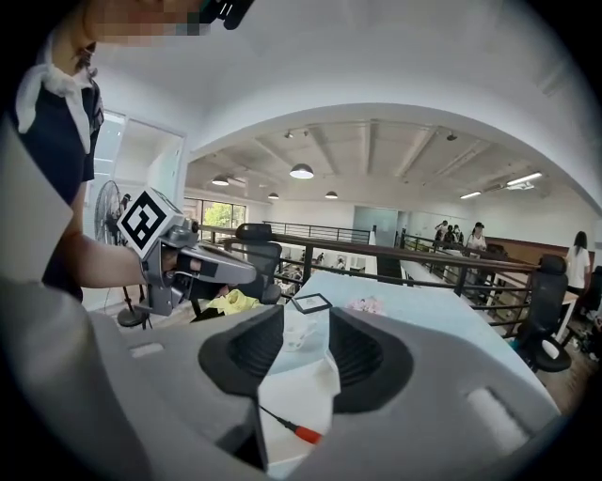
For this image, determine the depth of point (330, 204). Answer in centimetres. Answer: 575.0cm
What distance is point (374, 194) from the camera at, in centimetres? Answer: 532.1cm
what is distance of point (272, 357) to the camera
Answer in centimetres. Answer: 8.5cm
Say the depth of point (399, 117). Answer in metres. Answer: 0.911m
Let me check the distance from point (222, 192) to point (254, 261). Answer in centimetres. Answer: 502.9cm
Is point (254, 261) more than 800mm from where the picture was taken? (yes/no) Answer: yes
